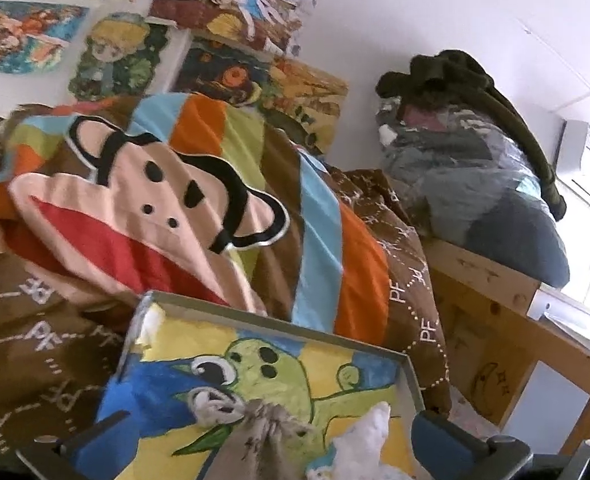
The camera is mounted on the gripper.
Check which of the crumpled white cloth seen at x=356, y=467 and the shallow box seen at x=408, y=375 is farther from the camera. the shallow box
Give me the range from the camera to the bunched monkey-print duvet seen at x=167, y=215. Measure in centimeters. roughly 52.0 centimetres
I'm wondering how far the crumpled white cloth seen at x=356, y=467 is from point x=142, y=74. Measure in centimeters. roughly 124.0 centimetres
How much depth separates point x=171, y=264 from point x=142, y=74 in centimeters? roughly 70.2 centimetres
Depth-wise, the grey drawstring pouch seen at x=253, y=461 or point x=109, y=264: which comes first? the grey drawstring pouch seen at x=253, y=461
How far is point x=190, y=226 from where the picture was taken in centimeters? roughly 53.8 centimetres
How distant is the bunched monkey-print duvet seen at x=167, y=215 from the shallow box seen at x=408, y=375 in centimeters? roughly 37.9 centimetres
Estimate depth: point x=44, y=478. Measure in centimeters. roughly 6.3 centimetres
